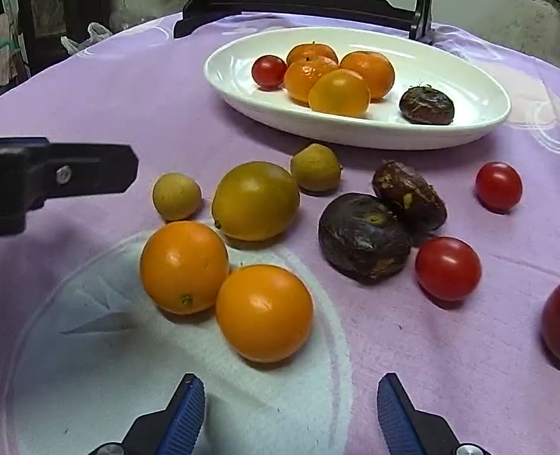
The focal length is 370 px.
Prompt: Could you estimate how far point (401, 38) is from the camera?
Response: 365 mm

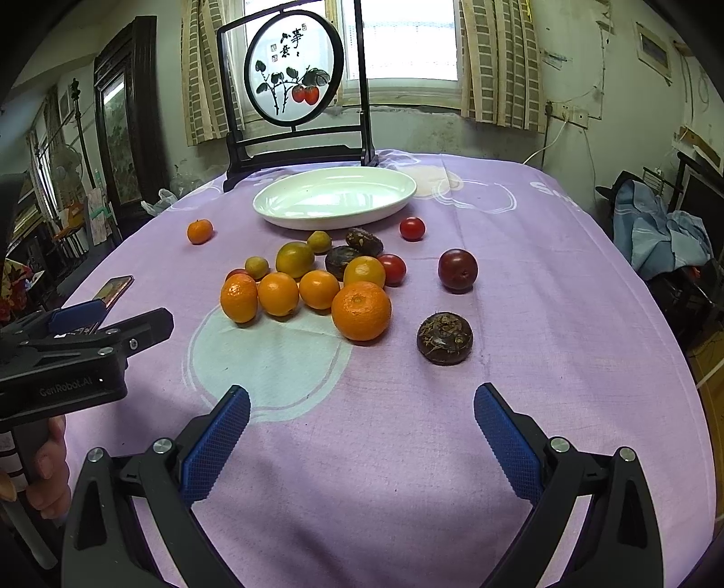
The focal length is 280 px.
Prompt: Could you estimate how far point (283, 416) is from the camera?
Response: 171 mm

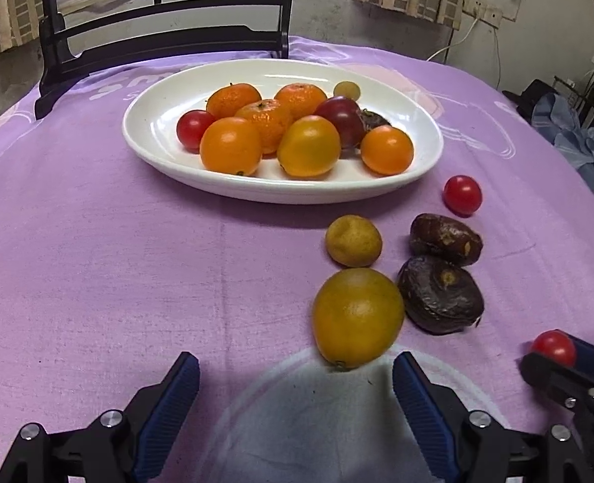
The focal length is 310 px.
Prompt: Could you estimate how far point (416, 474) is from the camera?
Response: 93 mm

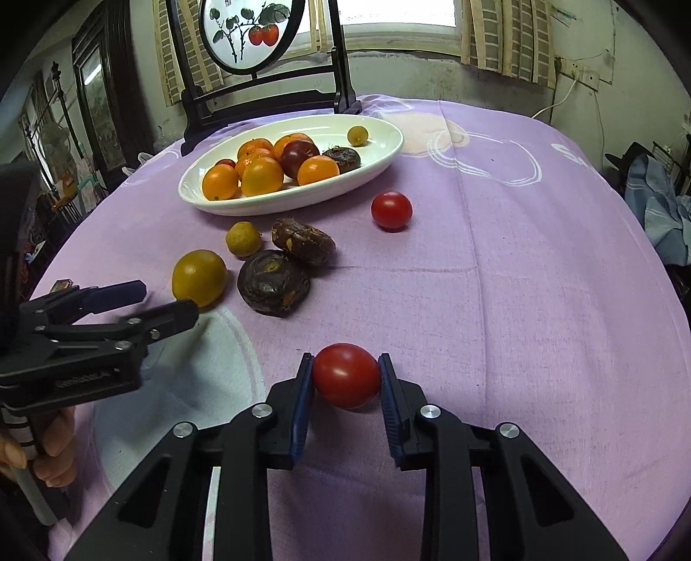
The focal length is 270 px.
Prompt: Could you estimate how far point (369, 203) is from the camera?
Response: 219 mm

